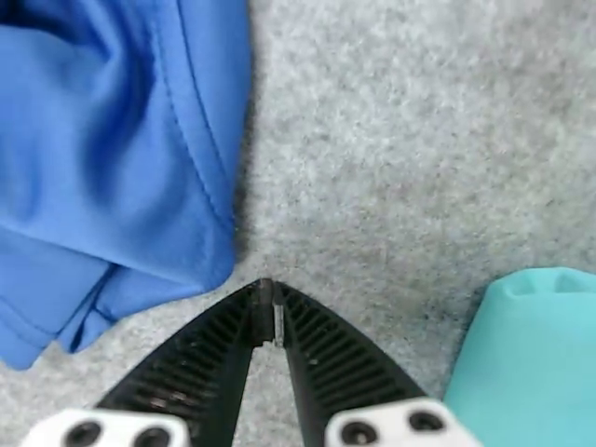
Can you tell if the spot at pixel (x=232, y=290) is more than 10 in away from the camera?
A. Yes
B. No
B
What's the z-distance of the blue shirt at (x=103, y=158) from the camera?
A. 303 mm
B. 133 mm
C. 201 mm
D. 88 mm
D
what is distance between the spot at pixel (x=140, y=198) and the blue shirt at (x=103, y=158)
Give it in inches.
0.4 in.
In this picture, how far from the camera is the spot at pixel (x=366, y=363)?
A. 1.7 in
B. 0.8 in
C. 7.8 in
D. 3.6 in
D
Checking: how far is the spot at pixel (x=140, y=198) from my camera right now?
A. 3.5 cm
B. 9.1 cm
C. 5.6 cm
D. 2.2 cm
B
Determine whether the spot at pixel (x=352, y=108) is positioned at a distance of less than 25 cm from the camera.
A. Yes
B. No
A
